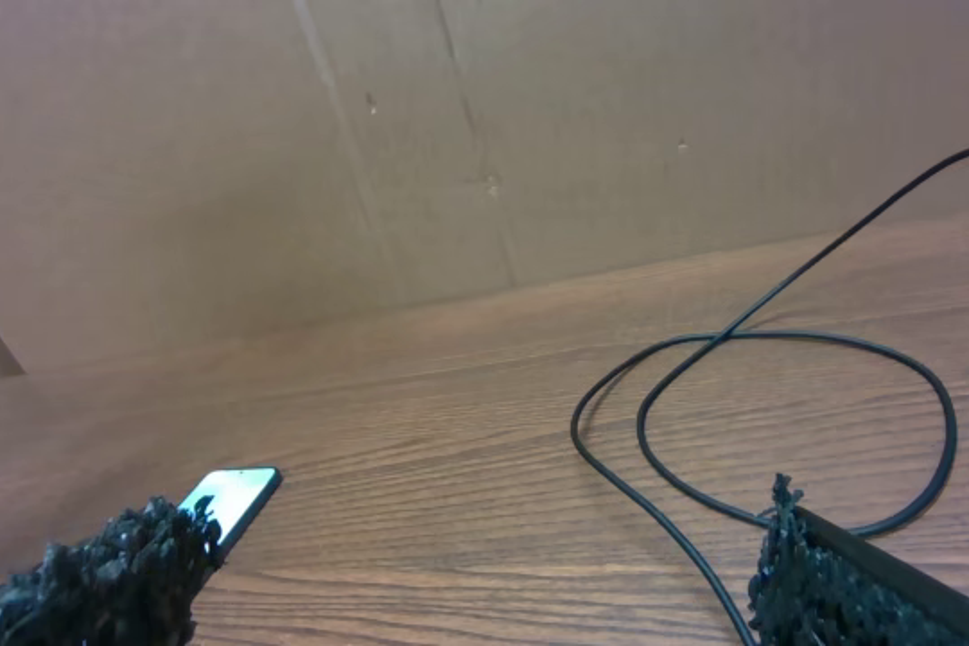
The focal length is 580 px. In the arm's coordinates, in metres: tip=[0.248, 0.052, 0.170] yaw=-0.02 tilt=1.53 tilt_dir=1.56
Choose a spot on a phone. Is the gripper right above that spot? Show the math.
Phone: pixel (243, 487)
Spot straight below the gripper: below the picture
Gap right in the picture ≈ -0.248 m
Gap up in the picture ≈ 0.269 m
Picture right, in the arm's axes = (cos(yaw), sin(yaw)) = (cos(-0.02), sin(-0.02)) = (1.000, -0.020)
Picture up, in the arm's axes = (-sin(yaw), cos(yaw)) = (0.020, 1.000)
Move = gap right * picture right + gap up * picture up = -0.248 * (1.000, -0.020) + 0.269 * (0.020, 1.000) = (-0.243, 0.274) m
Goal = tip + move = (0.248, 0.052) + (-0.243, 0.274) = (0.005, 0.326) m
Distance to move = sqrt((-0.243)^2 + 0.274^2) = 0.366 m
Lined up (within 0.02 m)? 0.366 >= 0.02, so no
